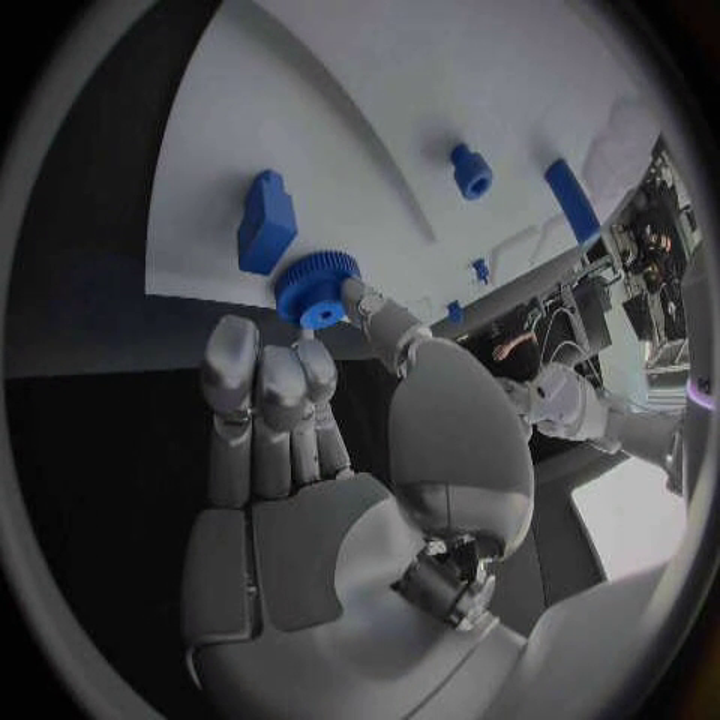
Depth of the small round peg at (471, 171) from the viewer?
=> About 52 millimeters
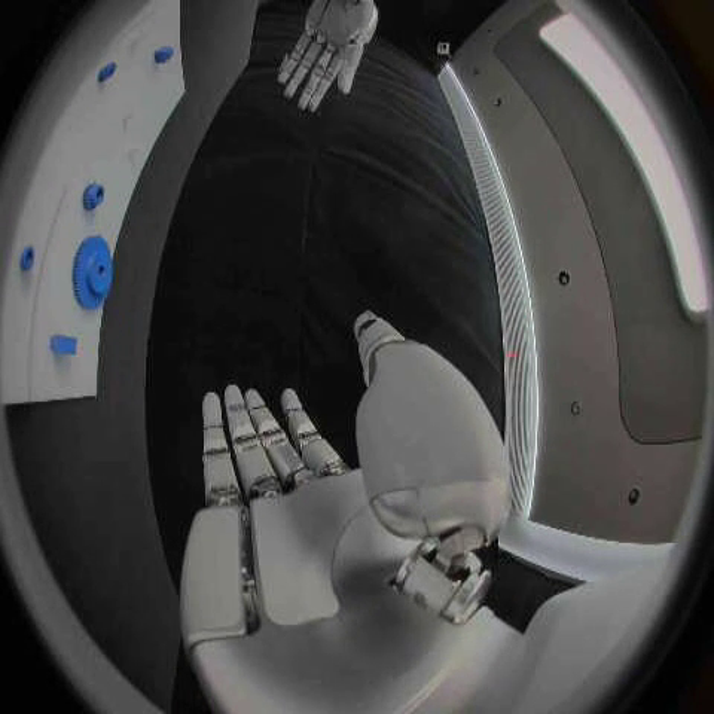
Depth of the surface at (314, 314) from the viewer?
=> About 616 millimeters
